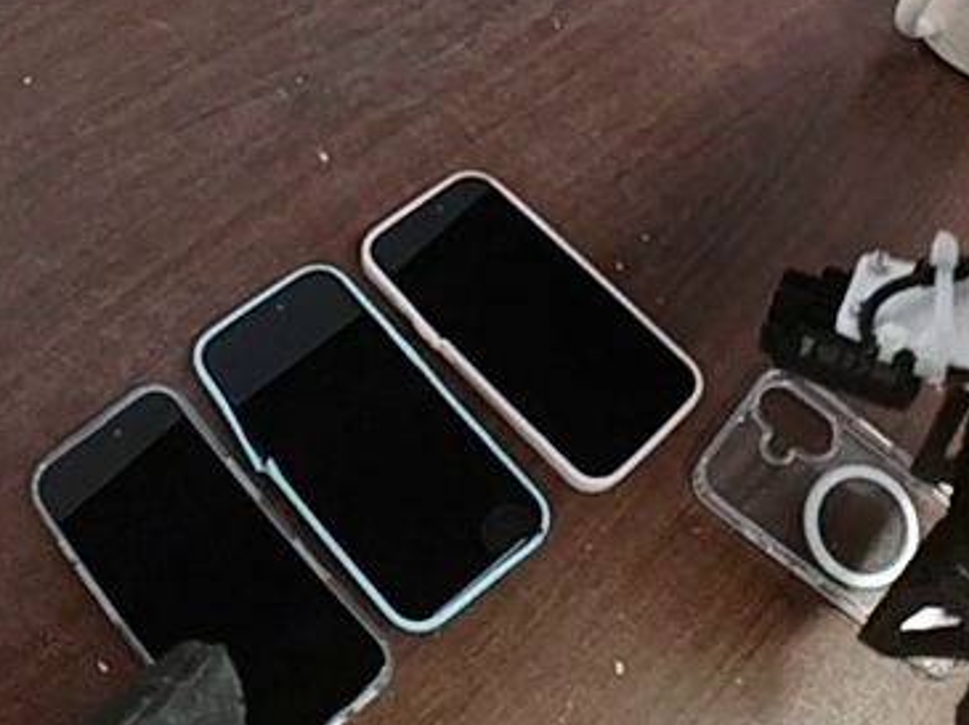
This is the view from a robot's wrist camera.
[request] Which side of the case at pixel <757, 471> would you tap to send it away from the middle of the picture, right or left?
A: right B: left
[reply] B: left
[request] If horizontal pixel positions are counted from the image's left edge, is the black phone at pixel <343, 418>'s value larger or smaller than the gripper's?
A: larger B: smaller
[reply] B: smaller
